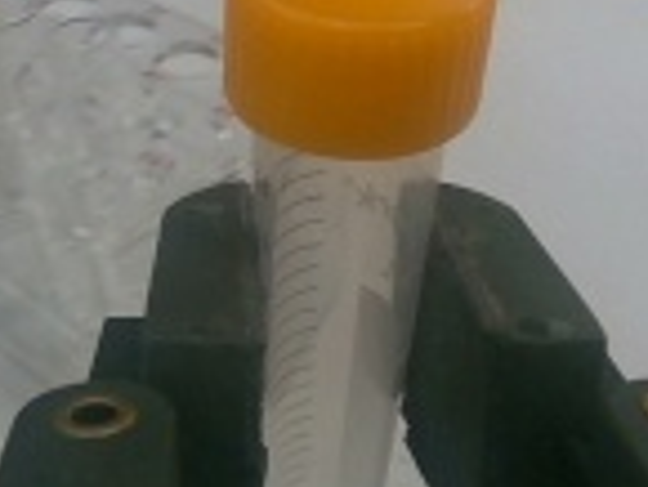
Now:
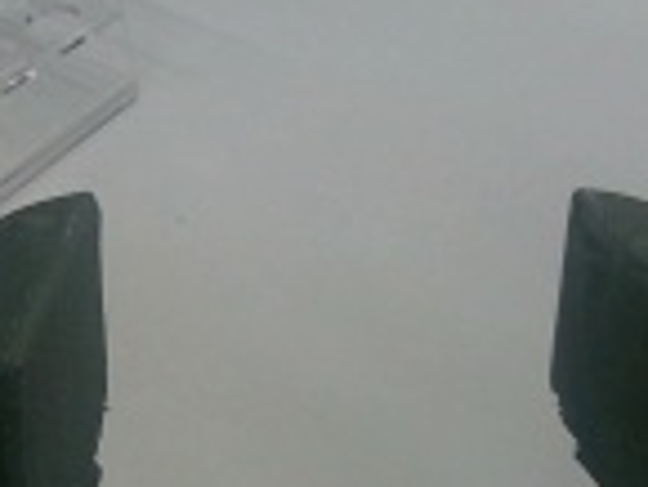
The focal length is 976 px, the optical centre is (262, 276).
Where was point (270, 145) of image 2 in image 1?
hidden
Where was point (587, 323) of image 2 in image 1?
on the gripper
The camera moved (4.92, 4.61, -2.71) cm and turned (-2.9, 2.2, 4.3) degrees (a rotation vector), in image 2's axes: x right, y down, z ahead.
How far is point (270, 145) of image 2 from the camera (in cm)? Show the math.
In image 1: hidden, so can't triangulate
Estimated depth ≈ 29.7 cm
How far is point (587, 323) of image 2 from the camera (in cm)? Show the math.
In image 1: it moves with the camera, so can't triangulate
Estimated depth ≈ 9.6 cm
